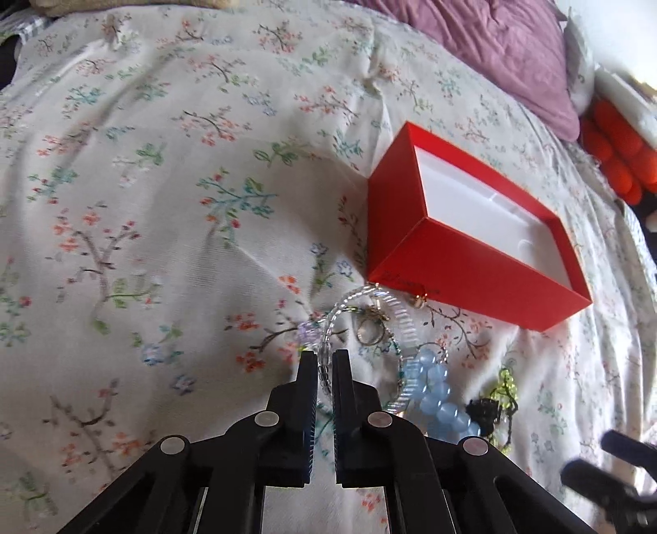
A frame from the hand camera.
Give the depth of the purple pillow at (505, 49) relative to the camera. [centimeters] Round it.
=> I'd say 45 cm.
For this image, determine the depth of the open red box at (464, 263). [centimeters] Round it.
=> That's 15 cm.
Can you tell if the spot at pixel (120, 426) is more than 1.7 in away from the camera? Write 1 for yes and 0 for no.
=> 1
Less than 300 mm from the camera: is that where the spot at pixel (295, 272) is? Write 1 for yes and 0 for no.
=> 1
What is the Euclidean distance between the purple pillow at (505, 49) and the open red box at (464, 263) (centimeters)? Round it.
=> Around 68 cm.
